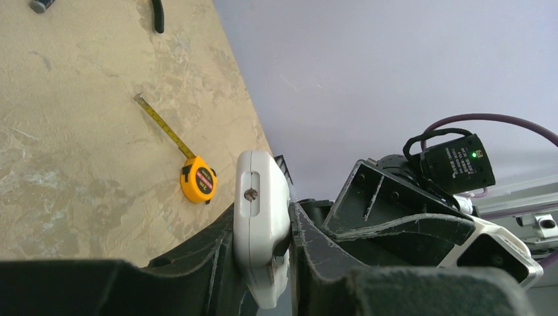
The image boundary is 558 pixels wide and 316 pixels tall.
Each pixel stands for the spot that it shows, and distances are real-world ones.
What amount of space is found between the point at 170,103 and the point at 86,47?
127mm

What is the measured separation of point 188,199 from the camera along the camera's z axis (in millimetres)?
393

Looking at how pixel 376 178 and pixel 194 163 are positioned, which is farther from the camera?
pixel 194 163

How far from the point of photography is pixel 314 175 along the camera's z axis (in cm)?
84.0

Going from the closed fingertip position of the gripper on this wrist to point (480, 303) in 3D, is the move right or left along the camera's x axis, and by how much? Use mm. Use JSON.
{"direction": "right", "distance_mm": 30}

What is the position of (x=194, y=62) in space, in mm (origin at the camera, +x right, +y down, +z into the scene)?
(-159, -175, 503)

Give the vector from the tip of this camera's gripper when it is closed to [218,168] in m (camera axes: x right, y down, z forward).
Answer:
(-0.105, -0.010, 0.342)

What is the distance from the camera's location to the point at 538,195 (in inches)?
29.36

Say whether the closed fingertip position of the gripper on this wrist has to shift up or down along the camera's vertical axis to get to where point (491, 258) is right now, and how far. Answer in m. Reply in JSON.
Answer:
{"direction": "down", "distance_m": 0.054}

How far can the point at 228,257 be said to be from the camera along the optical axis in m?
0.089

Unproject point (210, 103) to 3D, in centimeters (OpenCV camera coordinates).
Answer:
(-13.5, -10.4, 52.0)

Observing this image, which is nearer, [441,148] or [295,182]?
[441,148]

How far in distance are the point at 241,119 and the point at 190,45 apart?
0.624 feet

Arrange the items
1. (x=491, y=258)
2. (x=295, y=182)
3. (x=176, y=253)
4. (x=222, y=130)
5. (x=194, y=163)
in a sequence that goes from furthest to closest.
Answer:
(x=295, y=182) > (x=222, y=130) > (x=194, y=163) > (x=491, y=258) > (x=176, y=253)

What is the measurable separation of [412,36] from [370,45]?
0.312ft

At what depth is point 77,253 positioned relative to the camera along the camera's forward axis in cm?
23.8

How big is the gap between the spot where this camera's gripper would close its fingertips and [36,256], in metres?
0.197

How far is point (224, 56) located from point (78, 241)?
0.495 m

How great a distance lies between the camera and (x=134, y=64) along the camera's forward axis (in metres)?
0.360

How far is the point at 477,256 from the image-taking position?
8.88 inches

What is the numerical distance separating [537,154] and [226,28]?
0.878 meters

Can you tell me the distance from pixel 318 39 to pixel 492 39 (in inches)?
15.30

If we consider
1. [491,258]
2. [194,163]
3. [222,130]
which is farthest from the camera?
[222,130]

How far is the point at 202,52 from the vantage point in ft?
1.776

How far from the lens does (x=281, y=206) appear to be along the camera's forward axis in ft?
0.363

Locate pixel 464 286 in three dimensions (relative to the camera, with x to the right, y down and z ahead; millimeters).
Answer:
(21, 14, 32)
